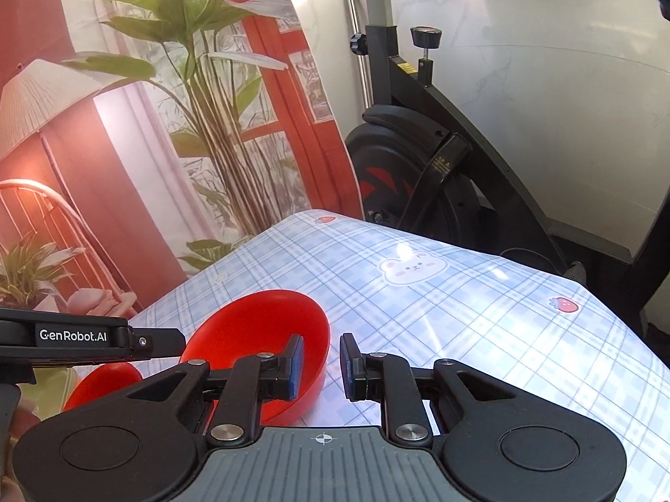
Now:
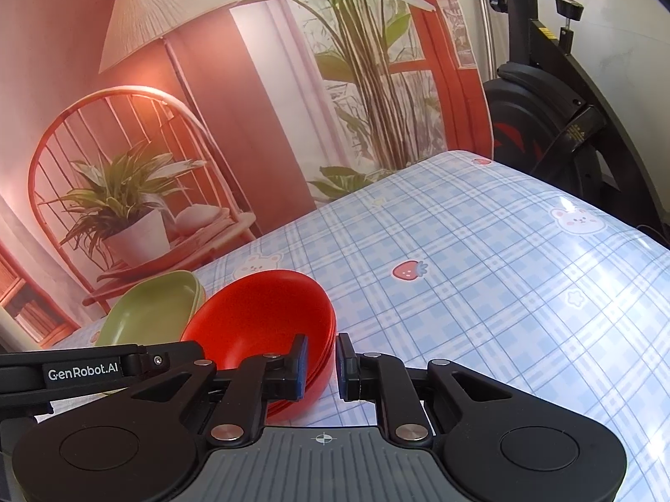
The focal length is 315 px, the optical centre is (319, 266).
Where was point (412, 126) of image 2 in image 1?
[271, 189]
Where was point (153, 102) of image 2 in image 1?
[35, 194]
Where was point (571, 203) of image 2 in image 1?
[411, 249]
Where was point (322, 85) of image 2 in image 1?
[178, 163]
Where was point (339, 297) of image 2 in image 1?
hidden
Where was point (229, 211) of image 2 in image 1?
[112, 293]
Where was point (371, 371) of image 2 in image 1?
on the gripper
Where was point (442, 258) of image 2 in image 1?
hidden
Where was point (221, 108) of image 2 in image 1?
[92, 197]
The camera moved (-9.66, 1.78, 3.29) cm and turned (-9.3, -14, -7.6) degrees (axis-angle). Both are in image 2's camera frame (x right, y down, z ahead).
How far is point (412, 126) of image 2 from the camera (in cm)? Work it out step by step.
Same point in image 1: (271, 189)
Lens distortion: too large to triangulate
Depth ≈ 51.8 cm
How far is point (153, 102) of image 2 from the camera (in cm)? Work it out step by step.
Same point in image 1: (35, 194)
Lens distortion: too large to triangulate
Depth ≈ 39.5 cm
